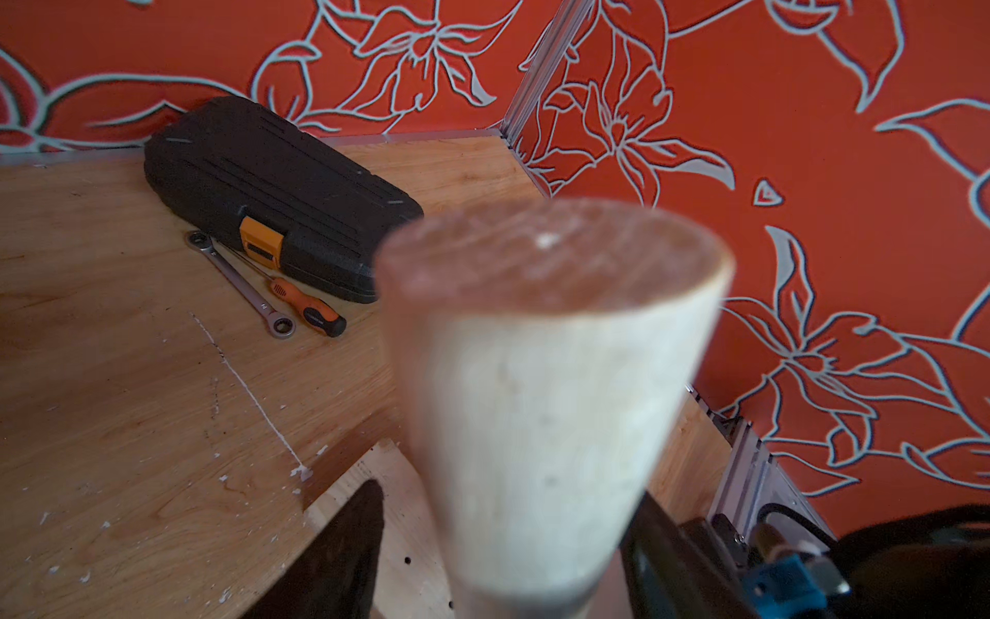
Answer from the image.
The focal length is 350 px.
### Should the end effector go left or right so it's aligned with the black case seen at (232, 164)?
left

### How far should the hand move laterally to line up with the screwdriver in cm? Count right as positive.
-19.0

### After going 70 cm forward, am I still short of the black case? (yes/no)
no

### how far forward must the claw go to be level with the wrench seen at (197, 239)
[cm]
28.1

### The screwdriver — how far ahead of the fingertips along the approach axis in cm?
24.9

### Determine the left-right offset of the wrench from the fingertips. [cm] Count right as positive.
-31.1

